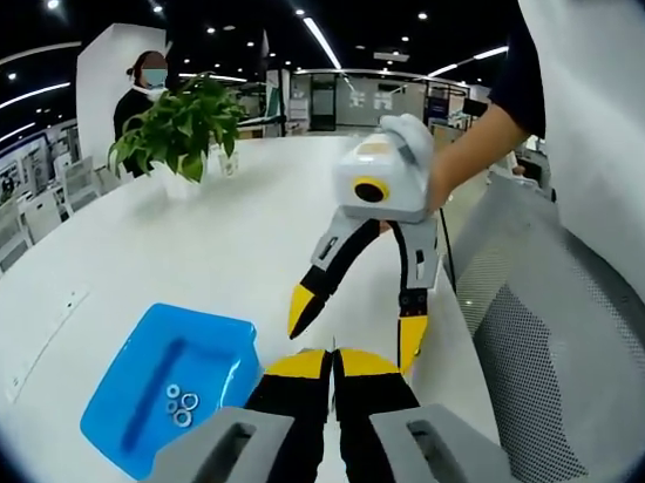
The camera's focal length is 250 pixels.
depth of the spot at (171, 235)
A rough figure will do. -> 0.44 meters.
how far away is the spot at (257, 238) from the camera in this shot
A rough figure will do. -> 0.42 meters.
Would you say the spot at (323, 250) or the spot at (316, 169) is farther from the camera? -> The spot at (316, 169).
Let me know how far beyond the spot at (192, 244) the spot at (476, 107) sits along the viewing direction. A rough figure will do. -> 3.33 meters.
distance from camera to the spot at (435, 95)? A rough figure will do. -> 4.58 meters.
